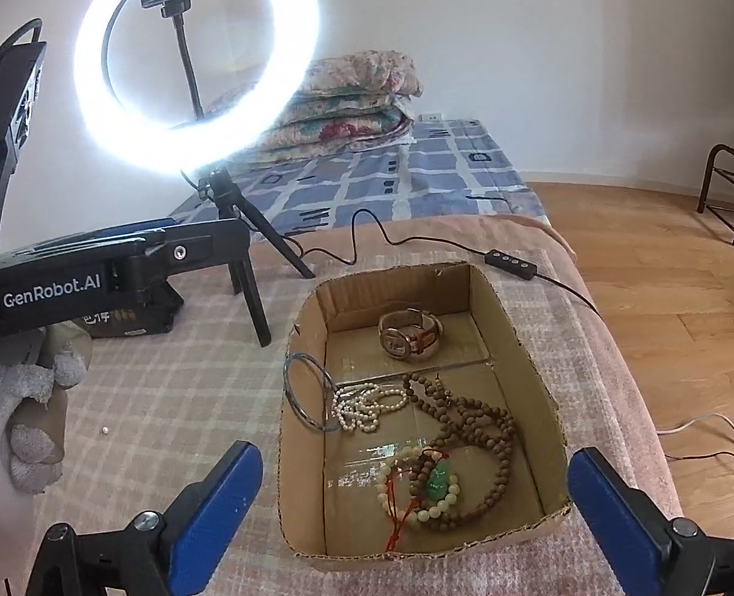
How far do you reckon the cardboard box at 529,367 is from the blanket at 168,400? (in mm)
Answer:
approx. 366 mm
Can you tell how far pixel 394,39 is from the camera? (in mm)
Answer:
approx. 1260 mm
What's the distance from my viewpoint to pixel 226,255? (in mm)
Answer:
approx. 148 mm
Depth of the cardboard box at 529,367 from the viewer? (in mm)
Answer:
approx. 239 mm
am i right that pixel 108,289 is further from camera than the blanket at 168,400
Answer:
no
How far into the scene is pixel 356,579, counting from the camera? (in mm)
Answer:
approx. 193 mm
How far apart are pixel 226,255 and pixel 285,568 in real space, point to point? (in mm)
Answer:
approx. 213 mm
